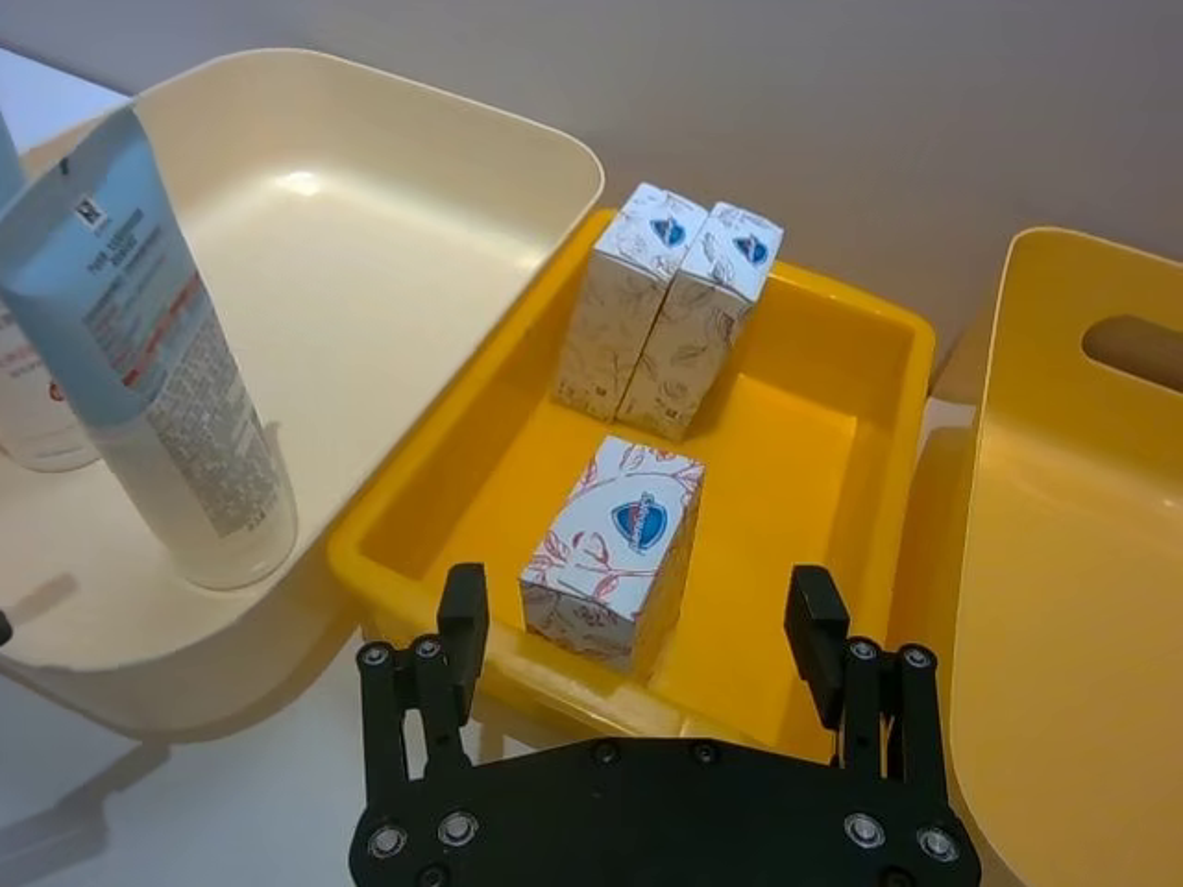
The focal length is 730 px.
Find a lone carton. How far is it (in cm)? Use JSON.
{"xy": [609, 555], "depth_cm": 20.6}
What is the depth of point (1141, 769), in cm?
29.8
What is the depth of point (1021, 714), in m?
0.307
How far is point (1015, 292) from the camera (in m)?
0.353
